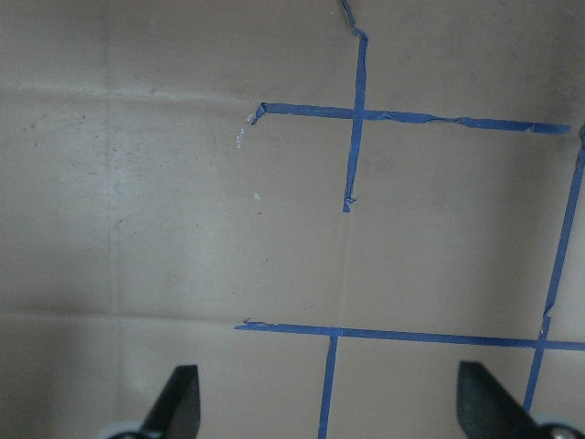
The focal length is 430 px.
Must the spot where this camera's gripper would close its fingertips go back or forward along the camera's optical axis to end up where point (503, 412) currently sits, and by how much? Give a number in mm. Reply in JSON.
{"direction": "back", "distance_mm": 47}

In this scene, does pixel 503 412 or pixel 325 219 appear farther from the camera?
pixel 325 219

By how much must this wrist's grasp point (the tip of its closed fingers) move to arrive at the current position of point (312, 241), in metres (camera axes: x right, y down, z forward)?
(0.008, -0.033, 0.301)

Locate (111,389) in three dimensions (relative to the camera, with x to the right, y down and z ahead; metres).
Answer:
(-0.214, 0.199, 0.499)

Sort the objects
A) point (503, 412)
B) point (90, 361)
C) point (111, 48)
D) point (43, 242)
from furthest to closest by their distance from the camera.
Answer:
point (90, 361)
point (43, 242)
point (111, 48)
point (503, 412)

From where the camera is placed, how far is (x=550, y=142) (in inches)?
17.33

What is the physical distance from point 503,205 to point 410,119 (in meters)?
0.14

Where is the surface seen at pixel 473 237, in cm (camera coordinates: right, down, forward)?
(19.4, 1.9, 46.2)

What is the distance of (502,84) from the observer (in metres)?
0.43

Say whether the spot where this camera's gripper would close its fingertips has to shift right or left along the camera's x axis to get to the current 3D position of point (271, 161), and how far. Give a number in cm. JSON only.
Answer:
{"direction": "left", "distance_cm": 3.6}

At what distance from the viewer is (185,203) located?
0.45 m

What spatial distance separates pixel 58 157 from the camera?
440 mm

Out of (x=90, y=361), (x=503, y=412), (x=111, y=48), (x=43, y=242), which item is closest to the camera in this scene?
(x=503, y=412)

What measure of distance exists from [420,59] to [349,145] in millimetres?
108

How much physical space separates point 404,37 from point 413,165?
125 millimetres

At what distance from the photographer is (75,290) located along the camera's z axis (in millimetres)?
471

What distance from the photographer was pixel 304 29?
0.41 meters

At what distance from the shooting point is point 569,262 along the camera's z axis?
0.47 m

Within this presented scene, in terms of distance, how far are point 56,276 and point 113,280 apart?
6.3 cm

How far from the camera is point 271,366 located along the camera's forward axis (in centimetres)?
49.3

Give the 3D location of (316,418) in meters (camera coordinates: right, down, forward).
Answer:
(0.027, 0.238, 0.509)

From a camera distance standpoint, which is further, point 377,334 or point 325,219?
point 377,334

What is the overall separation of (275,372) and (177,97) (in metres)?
0.32

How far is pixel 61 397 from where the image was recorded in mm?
500

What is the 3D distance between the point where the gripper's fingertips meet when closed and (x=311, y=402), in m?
0.38

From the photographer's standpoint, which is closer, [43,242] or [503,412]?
[503,412]

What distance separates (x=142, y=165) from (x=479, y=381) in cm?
39.4
